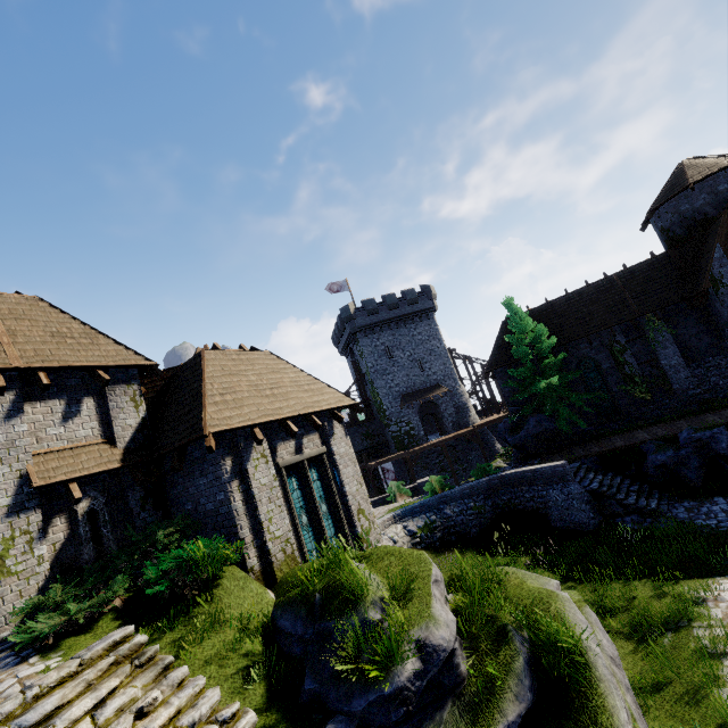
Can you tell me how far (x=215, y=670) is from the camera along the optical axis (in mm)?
6605

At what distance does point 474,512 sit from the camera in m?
17.1

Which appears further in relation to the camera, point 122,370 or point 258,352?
point 258,352

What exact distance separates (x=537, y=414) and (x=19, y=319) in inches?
933

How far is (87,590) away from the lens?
7617mm

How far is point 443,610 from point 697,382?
22419mm

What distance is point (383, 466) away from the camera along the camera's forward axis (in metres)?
35.3

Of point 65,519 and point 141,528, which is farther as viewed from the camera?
point 141,528

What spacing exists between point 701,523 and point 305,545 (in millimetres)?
13060

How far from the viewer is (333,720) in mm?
5531

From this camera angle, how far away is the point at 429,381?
41188 millimetres

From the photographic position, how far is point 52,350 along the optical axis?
10195mm

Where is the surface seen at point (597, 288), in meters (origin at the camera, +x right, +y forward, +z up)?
(15.33, 23.88, 4.96)

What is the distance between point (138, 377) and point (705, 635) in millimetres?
15775

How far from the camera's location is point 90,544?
9312 millimetres

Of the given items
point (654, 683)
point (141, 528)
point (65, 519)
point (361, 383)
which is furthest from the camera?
point (361, 383)

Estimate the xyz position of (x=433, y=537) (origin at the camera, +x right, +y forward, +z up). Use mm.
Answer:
(3195, 16625, -7923)

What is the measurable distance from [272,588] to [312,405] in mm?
5728

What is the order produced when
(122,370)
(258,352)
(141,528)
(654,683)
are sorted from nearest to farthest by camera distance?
(654,683) < (141,528) < (122,370) < (258,352)

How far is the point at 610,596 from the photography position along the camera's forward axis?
10.1m

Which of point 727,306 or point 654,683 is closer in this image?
point 654,683

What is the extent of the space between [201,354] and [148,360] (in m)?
1.64

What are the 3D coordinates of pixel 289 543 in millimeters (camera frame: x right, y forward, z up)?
(-2136, 10438, -5137)
